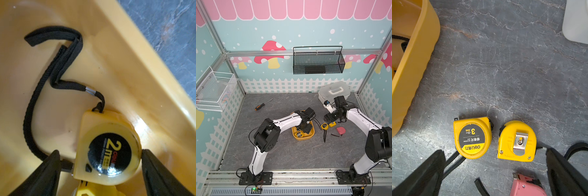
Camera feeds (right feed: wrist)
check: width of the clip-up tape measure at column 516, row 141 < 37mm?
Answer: No.
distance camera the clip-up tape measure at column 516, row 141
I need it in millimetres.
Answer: 178mm.
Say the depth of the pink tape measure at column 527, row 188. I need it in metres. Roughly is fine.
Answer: 0.18m.
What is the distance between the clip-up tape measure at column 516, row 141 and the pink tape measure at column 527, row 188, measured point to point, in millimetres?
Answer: 73mm.
